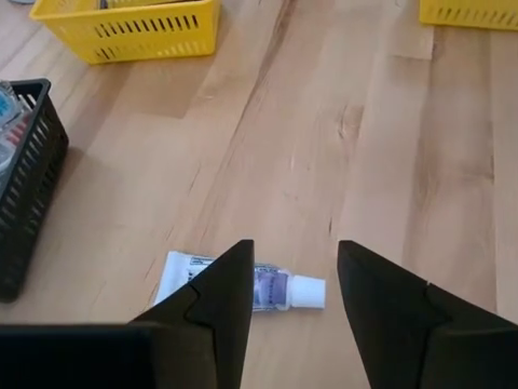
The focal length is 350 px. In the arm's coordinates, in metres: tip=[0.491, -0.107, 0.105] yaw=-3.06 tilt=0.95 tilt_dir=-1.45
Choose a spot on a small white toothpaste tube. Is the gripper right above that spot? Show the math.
Small white toothpaste tube: at (283, 290)
Going straight down, the gripper lands at: (296, 336)
Gap right in the picture ≈ -0.007 m
Gap up in the picture ≈ 0.019 m
Picture right, in the arm's axes = (cos(yaw), sin(yaw)) = (cos(-3.06), sin(-3.06)) = (-0.997, -0.082)
Picture up, in the arm's axes = (-sin(yaw), cos(yaw)) = (0.082, -0.997)
Move = gap right * picture right + gap up * picture up = -0.007 * (-0.997, -0.082) + 0.019 * (0.082, -0.997) = (0.009, -0.018) m
Goal = tip + move = (0.491, -0.107) + (0.009, -0.018) = (0.500, -0.125) m
Distance to move = sqrt(0.009^2 + (-0.018)^2) = 0.02012 m
Lined up (within 0.02 m)? 0.02012 >= 0.02, so no
